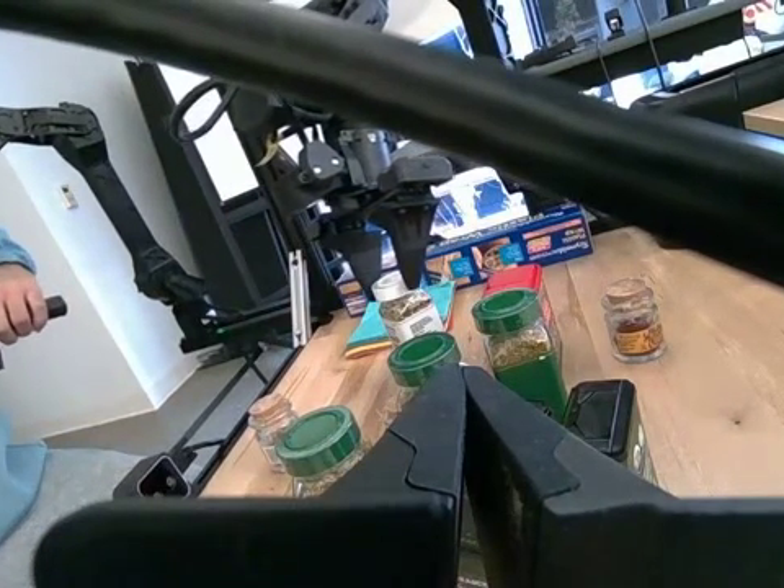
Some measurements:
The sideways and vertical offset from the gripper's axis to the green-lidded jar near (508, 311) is 1.9 in right and 2.8 in down.
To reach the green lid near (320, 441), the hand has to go left.
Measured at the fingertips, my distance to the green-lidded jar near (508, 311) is 9.1 in.
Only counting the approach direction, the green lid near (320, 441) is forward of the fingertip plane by 5.4 in.
